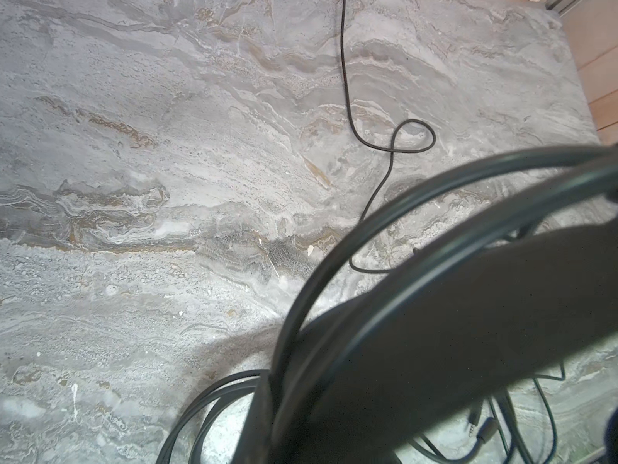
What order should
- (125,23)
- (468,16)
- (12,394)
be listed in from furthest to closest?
(468,16), (125,23), (12,394)

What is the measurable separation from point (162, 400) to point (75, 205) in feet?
0.662

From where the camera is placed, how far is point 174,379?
0.795 ft

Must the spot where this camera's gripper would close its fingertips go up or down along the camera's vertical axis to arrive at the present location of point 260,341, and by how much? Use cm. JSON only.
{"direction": "down", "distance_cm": 5.9}

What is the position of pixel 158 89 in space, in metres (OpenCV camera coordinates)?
(-0.176, -0.155, 0.287)

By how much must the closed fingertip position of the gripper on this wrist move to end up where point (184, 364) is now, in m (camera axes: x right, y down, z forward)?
(-0.114, 0.073, 0.156)

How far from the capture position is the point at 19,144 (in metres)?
0.229

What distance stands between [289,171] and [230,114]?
9.7cm

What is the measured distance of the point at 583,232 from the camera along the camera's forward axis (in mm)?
75

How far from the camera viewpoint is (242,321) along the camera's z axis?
276mm

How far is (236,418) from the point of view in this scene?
0.257 metres

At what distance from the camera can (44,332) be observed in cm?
21.0

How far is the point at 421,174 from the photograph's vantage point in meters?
0.401

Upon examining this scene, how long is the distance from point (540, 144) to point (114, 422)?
2.338 feet

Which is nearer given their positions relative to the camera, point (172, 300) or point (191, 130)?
point (172, 300)

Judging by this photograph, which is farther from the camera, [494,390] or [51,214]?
[51,214]

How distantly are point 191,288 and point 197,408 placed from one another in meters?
0.105

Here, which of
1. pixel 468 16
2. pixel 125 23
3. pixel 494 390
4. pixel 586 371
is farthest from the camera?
pixel 468 16

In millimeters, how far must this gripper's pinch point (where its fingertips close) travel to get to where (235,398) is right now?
173

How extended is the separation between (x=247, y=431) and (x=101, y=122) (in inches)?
12.82

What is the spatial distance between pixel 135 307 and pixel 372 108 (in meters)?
0.384

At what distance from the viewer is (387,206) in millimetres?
80

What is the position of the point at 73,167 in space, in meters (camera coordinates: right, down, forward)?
(-0.243, -0.063, 0.242)

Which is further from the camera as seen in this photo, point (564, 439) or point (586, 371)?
point (586, 371)

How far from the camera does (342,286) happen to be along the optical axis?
32.5 centimetres

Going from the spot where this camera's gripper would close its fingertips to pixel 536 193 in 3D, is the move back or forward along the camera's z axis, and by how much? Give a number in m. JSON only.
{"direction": "back", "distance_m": 0.036}

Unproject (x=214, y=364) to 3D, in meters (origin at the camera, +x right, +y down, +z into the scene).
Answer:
(-0.100, 0.129, 0.258)
